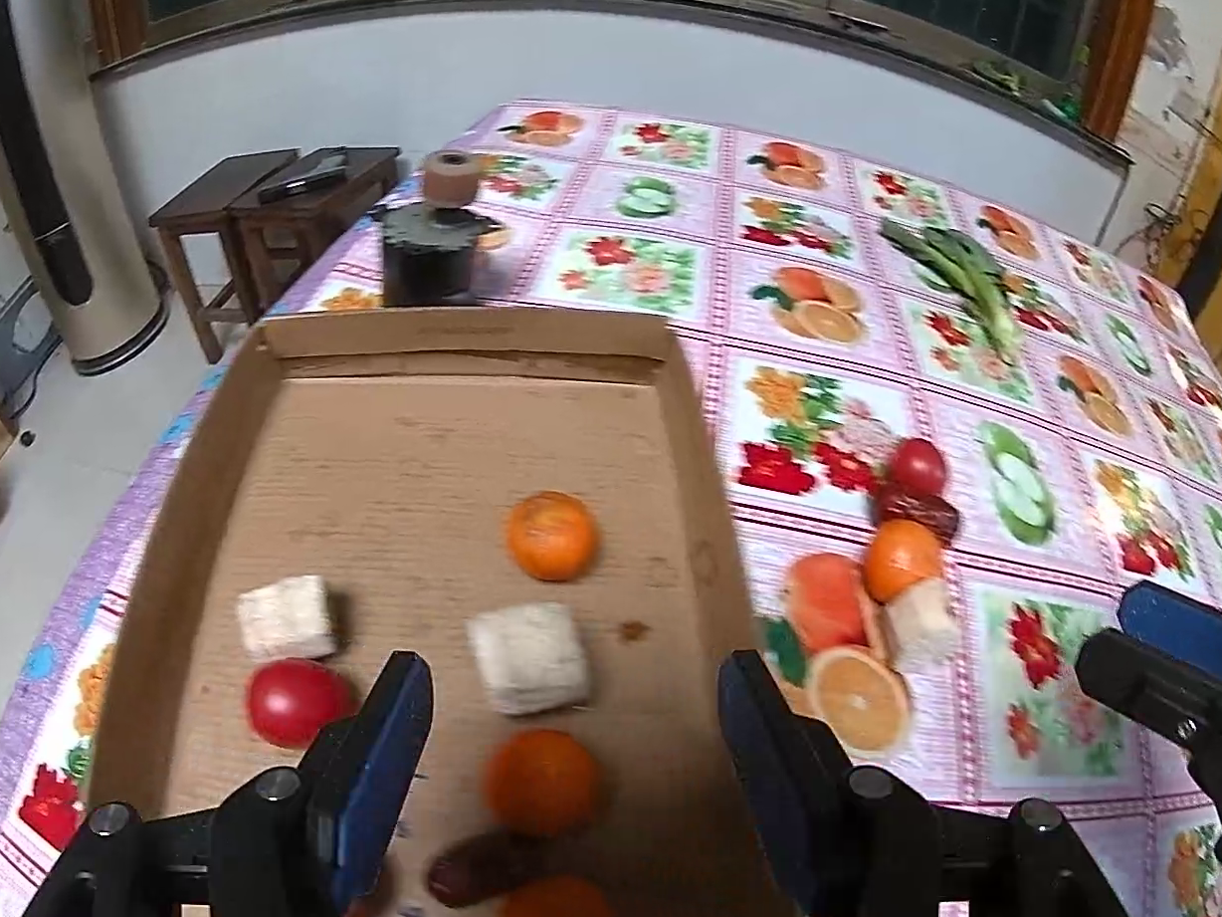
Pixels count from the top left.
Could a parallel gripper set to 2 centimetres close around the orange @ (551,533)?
No.
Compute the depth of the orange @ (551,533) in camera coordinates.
Looks like 21.4 centimetres.
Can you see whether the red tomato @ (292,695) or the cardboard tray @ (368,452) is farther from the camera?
That's the cardboard tray.
